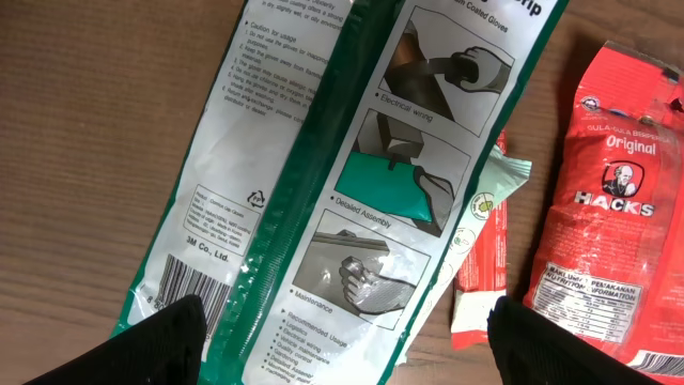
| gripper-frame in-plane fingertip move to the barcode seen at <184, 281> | left 74 mm and down 35 mm |
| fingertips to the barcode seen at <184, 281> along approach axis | 55 mm |
